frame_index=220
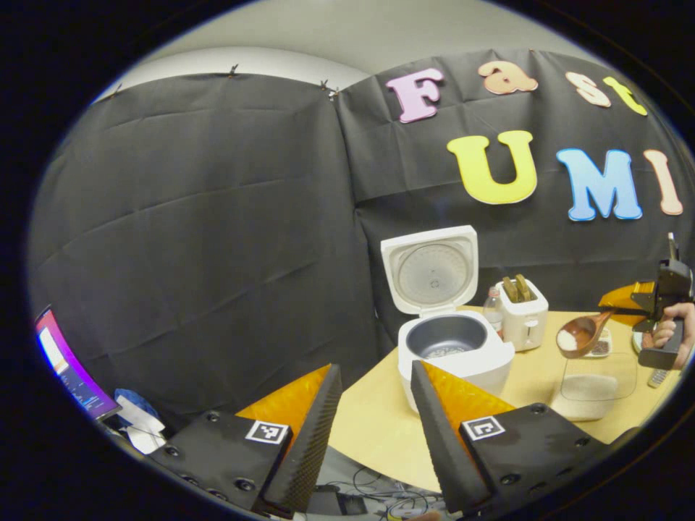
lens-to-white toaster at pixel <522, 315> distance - 51cm
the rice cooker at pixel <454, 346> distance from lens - 61cm
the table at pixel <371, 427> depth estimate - 44cm
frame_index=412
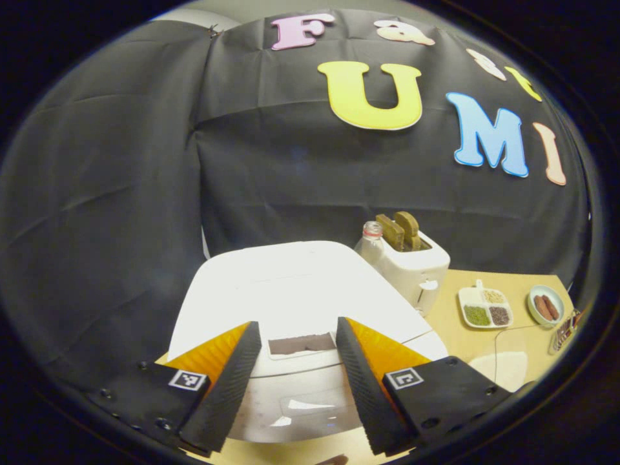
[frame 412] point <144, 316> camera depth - 52cm
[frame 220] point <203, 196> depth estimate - 70cm
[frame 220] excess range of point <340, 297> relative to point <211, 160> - 40cm
